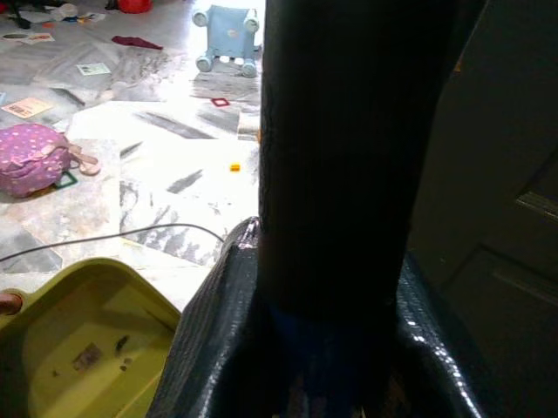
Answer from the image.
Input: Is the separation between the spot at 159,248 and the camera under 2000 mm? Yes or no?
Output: Yes
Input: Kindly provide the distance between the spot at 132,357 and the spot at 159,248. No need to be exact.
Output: About 456 mm
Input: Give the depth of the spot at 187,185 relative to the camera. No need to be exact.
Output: About 1175 mm
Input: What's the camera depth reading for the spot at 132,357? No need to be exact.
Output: About 547 mm
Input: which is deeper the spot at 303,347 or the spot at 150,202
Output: The spot at 150,202
